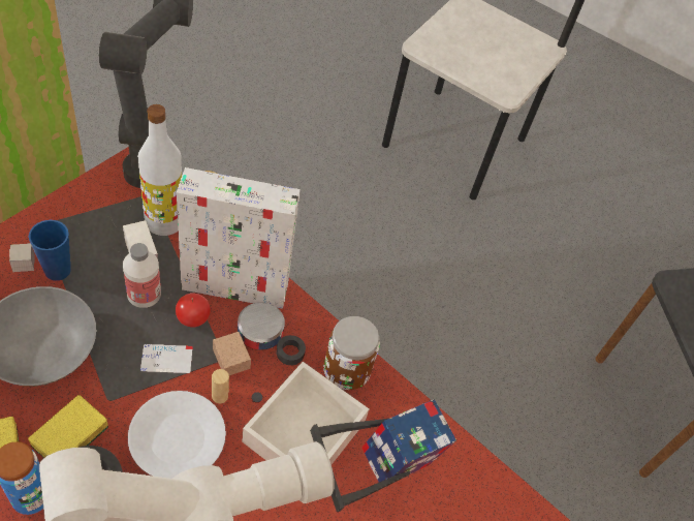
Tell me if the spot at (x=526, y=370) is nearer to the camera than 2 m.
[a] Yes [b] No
b
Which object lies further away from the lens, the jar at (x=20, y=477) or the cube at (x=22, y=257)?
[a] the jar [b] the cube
b
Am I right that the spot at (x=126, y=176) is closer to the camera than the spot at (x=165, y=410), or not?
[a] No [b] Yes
a
